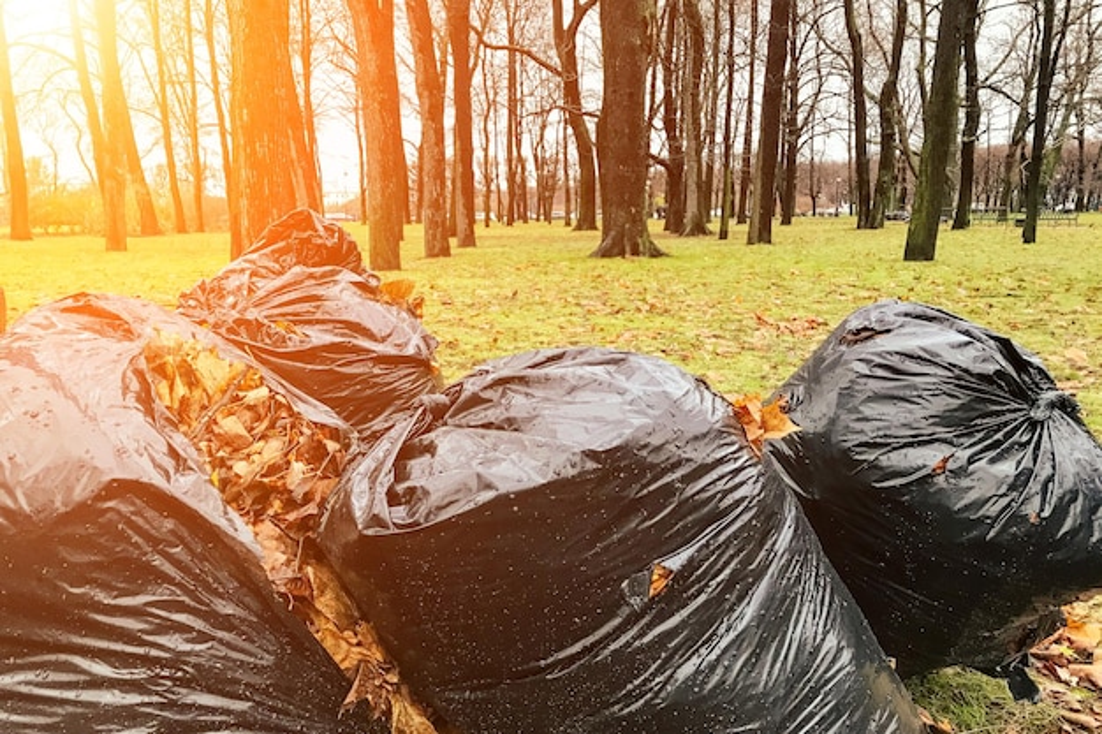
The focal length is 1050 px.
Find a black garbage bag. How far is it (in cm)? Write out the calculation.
Position in the image: (333, 342)
Endpoints: (183, 308), (439, 386)
Size in the image = √((439 - 183)² + (386 - 308)²) = 268 px
Actual size ≈ 52.0 cm
Depth = focal length × actual size / size in the image = 1050 × 52.0 / 268 = 203.7 cm
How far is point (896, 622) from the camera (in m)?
1.675
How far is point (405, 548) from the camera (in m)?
1.354
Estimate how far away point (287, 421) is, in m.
1.693
